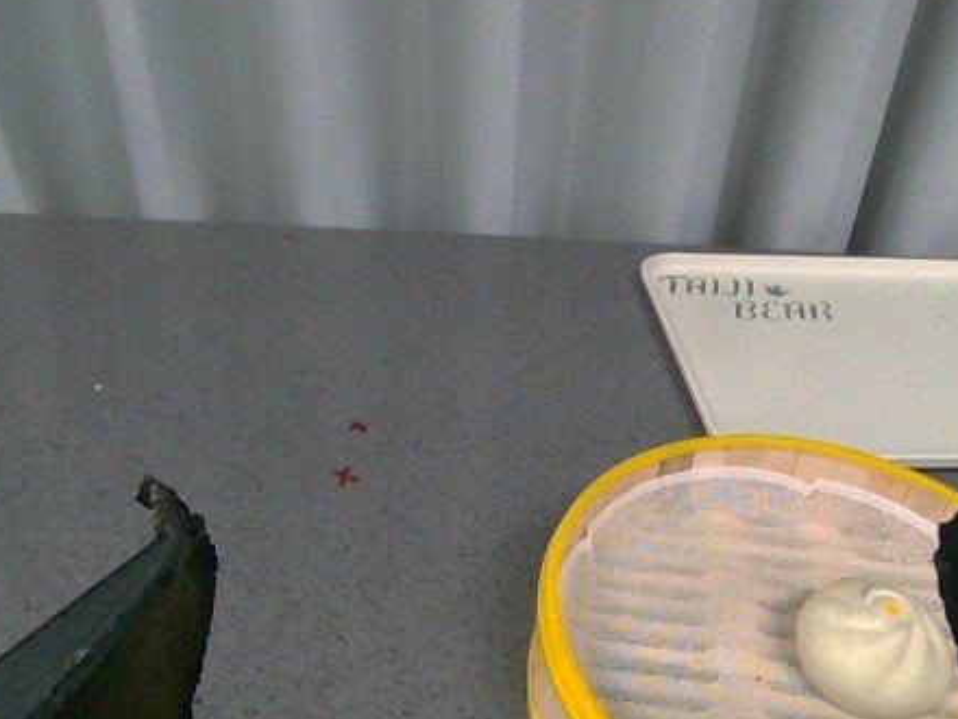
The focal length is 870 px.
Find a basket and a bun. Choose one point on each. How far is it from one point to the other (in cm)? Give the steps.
Basket: pixel (562, 648), depth ≈ 29.3 cm
Bun: pixel (878, 648), depth ≈ 33.1 cm
Difference across the image ≈ 12.5 cm
Depth difference = 33.1 - 29.3 = 3.8 cm
Total distance = √(difference across the image² + depth difference²) = √(12.5² + 3.8²) = 13.1 cm
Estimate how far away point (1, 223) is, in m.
0.785
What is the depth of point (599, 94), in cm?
72.0
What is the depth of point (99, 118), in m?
0.737
